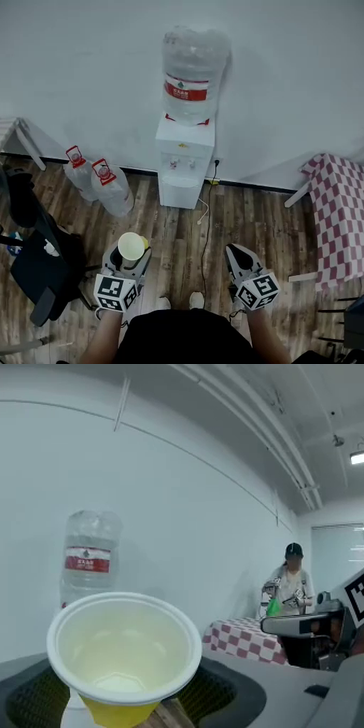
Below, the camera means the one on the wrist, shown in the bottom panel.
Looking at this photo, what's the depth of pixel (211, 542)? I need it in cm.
Estimated at 141.1 centimeters.
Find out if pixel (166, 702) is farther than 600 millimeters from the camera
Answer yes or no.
Yes
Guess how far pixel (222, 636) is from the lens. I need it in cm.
That's 118.8 centimeters.
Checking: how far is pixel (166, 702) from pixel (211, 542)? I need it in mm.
Close to 1360 millimeters.
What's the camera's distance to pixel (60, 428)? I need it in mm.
Pixel (60, 428) sits about 694 millimeters away.
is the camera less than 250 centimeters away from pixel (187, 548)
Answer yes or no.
Yes
